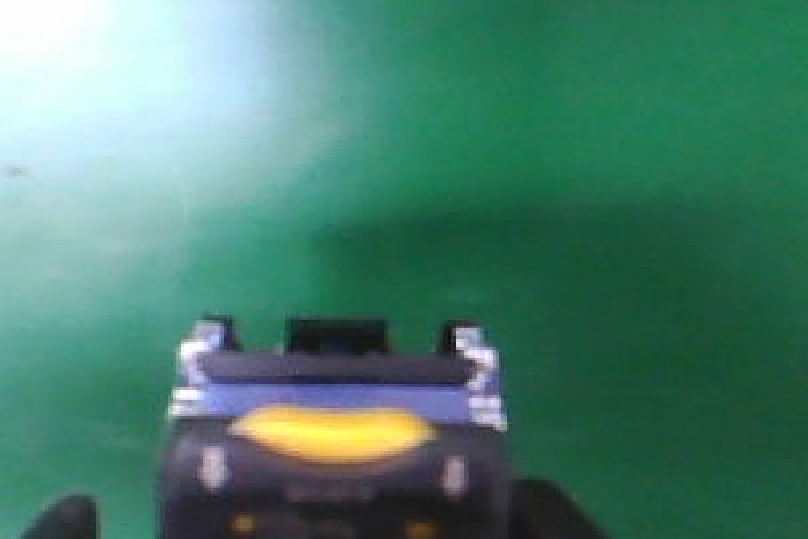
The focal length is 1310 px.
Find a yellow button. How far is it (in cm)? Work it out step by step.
Pixel: (337, 438)
Endpoints: (233, 432), (433, 438)
Size in pixels = √((433 - 233)² + (438 - 432)²) = 200 px
Physical size ≈ 1.6 cm
Distance = focal length · physical size / size in pixels = 1310 · 1.6 / 200 = 10.5 cm
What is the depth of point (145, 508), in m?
0.172
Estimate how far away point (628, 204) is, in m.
0.160
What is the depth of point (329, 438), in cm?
10.4
